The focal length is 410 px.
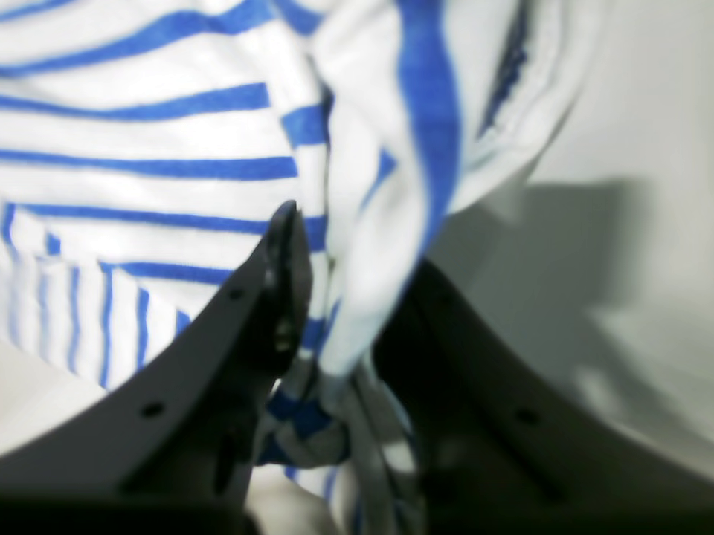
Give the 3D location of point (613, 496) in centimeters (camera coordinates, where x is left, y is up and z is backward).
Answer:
(-2.8, -2.5, -4.6)

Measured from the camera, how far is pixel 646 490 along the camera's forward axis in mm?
47

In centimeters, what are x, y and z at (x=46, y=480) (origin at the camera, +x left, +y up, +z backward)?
(3.5, -2.4, -4.4)

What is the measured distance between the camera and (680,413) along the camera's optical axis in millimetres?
129

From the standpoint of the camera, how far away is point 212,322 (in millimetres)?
75

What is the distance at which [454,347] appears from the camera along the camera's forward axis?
70 millimetres

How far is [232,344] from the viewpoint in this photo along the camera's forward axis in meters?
0.07

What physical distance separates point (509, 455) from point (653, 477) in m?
0.02

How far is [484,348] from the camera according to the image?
0.07 meters

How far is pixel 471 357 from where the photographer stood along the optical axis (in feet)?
0.22

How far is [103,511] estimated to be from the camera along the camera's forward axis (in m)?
0.04

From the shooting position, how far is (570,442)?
53 mm

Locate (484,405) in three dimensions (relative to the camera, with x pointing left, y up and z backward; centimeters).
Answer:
(-1.8, -2.0, -5.9)
